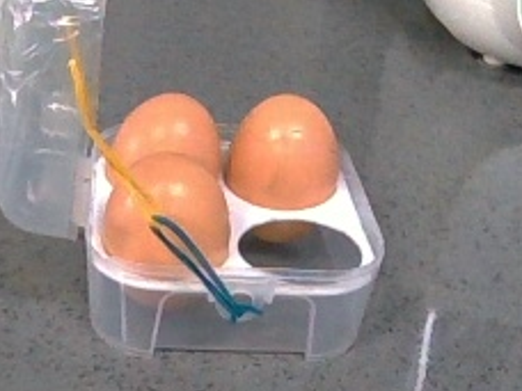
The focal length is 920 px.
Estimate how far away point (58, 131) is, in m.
0.27
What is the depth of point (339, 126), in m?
0.46
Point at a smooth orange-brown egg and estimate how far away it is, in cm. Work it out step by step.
Position in the image: (287, 149)
Endpoints: (282, 94), (282, 209)
Apparent size = 209 - 94 = 115 px
Actual size ≈ 4.4 cm
Distance = focal length * actual size / apparent size = 920 * 4.4 / 115 = 35.2 cm
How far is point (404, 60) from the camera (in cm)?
54.0
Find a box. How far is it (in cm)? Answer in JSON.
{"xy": [307, 286], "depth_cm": 28.9}
